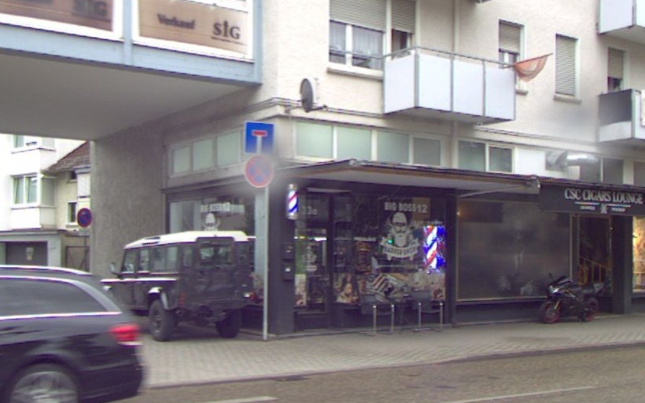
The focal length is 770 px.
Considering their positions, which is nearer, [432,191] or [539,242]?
[432,191]

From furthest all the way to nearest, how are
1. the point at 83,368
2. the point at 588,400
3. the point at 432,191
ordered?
1. the point at 432,191
2. the point at 588,400
3. the point at 83,368

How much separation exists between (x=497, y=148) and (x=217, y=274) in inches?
338

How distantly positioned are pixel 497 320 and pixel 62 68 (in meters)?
10.9

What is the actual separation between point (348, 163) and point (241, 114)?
7.44 feet

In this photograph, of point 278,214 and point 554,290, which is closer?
point 278,214

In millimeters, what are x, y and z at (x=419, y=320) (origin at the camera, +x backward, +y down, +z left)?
(-17449, 2574, -2111)

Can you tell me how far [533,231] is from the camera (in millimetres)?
20547

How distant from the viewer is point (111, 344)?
23.6ft

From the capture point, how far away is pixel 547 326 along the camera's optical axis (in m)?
17.2

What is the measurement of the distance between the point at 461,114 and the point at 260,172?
5991mm

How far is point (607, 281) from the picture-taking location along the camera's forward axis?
2297 cm

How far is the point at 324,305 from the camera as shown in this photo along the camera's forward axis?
16.8 m

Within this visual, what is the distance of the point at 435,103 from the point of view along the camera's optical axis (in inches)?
669

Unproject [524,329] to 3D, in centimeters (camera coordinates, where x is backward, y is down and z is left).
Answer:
(-1643, 256, -411)

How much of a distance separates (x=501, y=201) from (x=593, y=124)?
4.00 metres

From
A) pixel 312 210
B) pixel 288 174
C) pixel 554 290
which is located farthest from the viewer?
pixel 554 290

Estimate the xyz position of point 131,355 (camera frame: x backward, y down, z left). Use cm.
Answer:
(-723, 144, 186)

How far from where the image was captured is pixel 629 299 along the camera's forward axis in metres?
23.7

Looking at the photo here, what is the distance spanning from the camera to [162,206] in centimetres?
1912

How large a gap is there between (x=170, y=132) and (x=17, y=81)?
407 centimetres

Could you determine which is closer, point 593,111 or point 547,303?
point 547,303

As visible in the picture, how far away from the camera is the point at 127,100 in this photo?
18.1 metres
